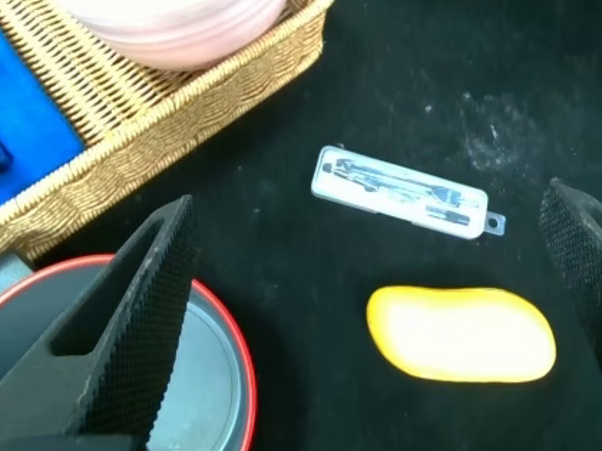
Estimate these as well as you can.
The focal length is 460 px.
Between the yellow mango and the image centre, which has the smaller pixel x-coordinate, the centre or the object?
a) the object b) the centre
b
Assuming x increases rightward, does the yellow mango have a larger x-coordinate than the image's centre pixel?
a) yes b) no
a
